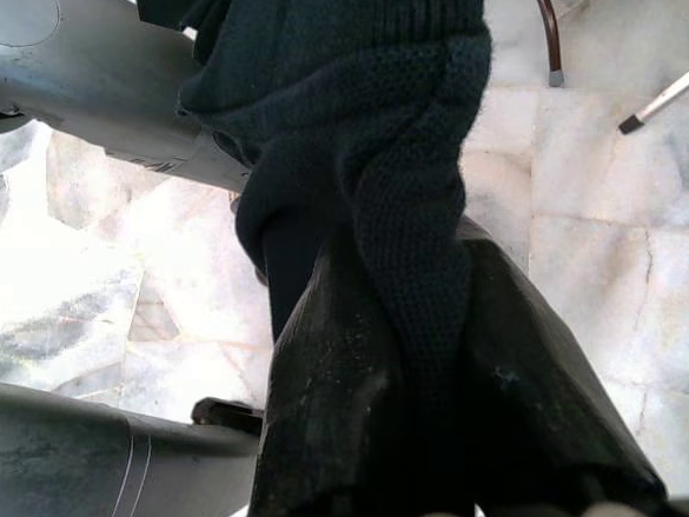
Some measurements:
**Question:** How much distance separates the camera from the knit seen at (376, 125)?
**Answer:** roughly 0.062 m

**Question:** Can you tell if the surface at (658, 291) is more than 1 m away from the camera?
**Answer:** no

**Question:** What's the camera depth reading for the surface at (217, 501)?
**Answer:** roughly 0.321 m

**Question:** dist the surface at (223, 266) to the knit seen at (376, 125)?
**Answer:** roughly 0.865 m

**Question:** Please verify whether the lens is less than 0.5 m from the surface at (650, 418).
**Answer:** no

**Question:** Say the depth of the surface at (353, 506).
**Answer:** roughly 0.068 m

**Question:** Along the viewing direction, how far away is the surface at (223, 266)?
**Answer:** roughly 0.896 m

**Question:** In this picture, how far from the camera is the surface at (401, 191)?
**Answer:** roughly 0.060 m

